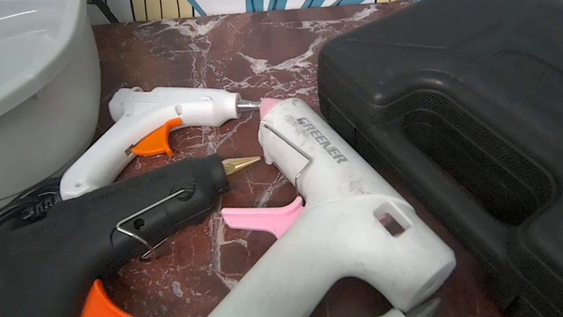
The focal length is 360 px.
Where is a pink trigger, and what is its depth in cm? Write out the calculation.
Pixel: (272, 220)
Opposite edges: (229, 226), (299, 215)
Span in pixels = √((299 − 229)² + (226 − 215)²) = 71 px
Physical span ≈ 4.1 cm
Distance = focal length × physical span / span in pixels = 360 × 4.1 / 71 = 20.8 cm
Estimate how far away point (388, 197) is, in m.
0.19
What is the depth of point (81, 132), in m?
0.26
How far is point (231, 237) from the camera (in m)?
0.23
